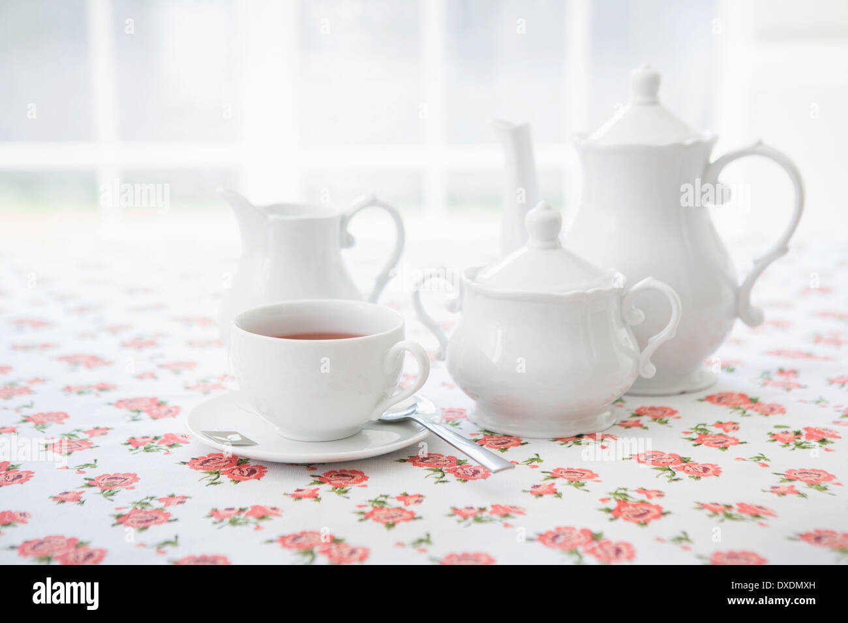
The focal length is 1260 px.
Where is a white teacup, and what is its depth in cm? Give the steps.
Position in the image: (321, 365)
Opposite edges: (231, 363), (428, 367)
Apparent size = sqrt((428 - 231)^2 + (367 - 363)^2) = 197 px
Real size ≈ 12.0 cm
Depth = focal length * real size / apparent size = 1260 * 12.0 / 197 = 76.8 cm
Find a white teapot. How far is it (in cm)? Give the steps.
Position in the image: (669, 229)
Opposite edges: (633, 71), (710, 384)
Apparent size = sqrt((710 - 633)^2 + (384 - 71)^2) = 322 px
Real size ≈ 22.9 cm
Depth = focal length * real size / apparent size = 1260 * 22.9 / 322 = 89.6 cm
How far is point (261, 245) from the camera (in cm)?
89.6
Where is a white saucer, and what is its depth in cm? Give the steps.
Position in the image: (302, 450)
Opposite edges: (188, 427), (424, 434)
Apparent size = sqrt((424 - 188)^2 + (434 - 427)^2) = 236 px
Real size ≈ 14.8 cm
Depth = focal length * real size / apparent size = 1260 * 14.8 / 236 = 79.0 cm
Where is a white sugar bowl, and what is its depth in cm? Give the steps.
Position in the image: (545, 337)
Opposite edges: (418, 316), (672, 337)
Apparent size = sqrt((672 - 418)^2 + (337 - 316)^2) = 255 px
Real size ≈ 16.3 cm
Depth = focal length * real size / apparent size = 1260 * 16.3 / 255 = 80.5 cm
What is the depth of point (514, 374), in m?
0.800
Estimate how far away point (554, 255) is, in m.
0.816
